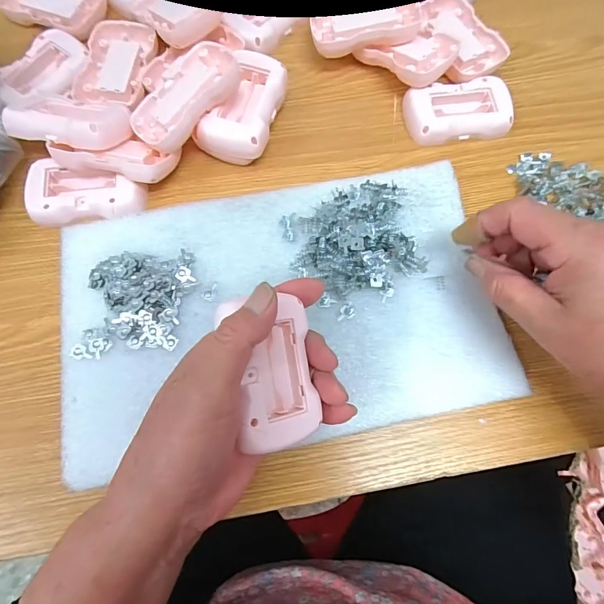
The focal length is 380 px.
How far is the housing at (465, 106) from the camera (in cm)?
32.1
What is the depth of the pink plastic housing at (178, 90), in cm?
28.9
